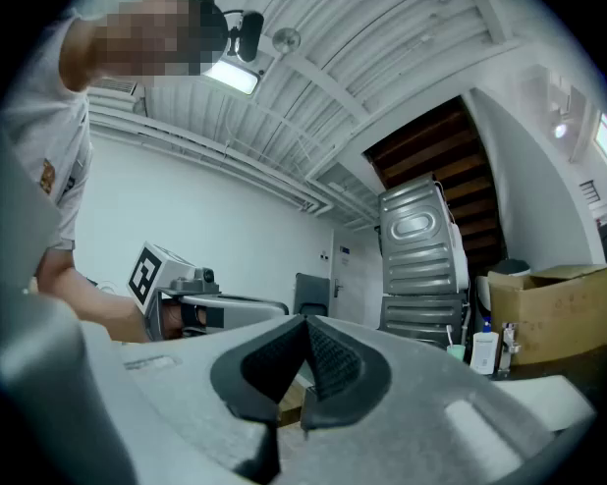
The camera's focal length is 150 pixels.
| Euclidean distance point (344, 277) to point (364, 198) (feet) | 5.4 |
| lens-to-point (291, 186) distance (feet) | 7.4 |
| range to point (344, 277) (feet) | 9.7 |
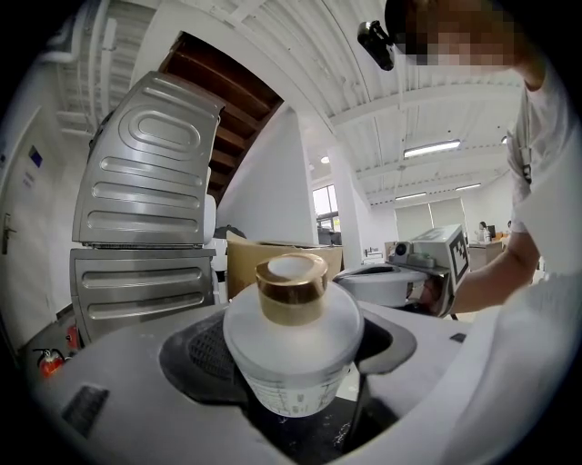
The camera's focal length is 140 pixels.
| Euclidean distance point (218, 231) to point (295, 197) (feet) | 2.8 |
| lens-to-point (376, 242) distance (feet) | 19.1 |
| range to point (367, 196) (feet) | 15.7 |
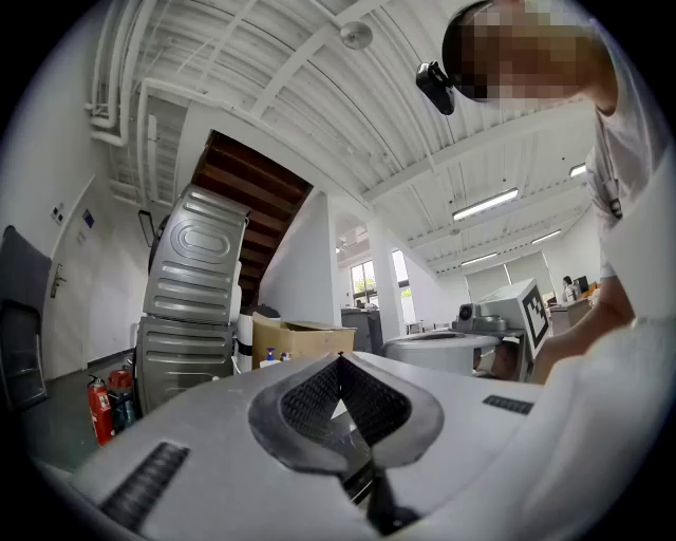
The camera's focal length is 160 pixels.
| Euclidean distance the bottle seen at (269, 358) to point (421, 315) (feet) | 21.5 |
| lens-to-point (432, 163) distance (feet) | 4.9 |
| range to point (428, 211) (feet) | 8.7 |
